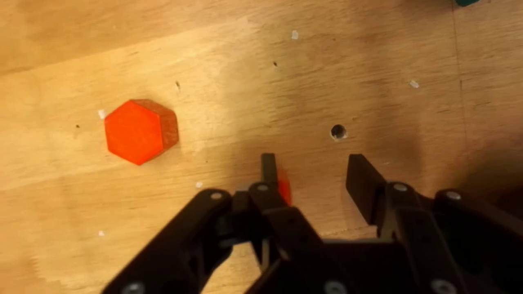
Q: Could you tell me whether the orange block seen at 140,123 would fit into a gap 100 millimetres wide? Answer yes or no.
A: yes
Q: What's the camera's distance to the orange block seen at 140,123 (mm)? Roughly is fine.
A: 175 millimetres
